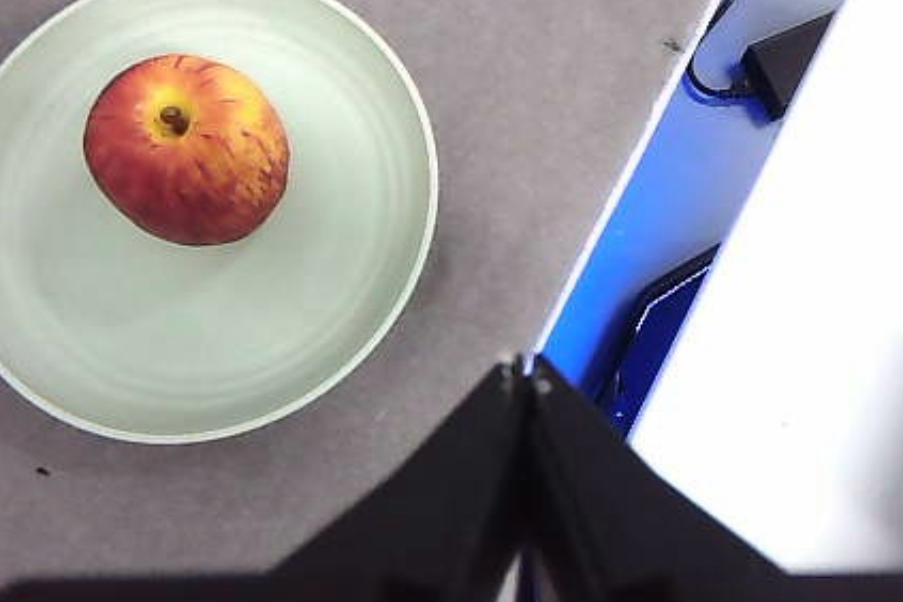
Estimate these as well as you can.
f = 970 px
**Based on real dimensions, which is larger, the apple or the green plate at (139, 338)?
1: the green plate 2: the apple**
1

**What should the robot do to move the green plate at (139, 338) to where the apple at (188, 146) is? Give the distances along the camera's left/right, up/down and forward/back.
1: right: 33 millimeters, down: 77 millimeters, back: 38 millimeters 2: left: 33 millimeters, down: 77 millimeters, back: 38 millimeters 3: left: 33 millimeters, up: 77 millimeters, back: 38 millimeters 4: right: 33 millimeters, up: 77 millimeters, back: 38 millimeters**
4

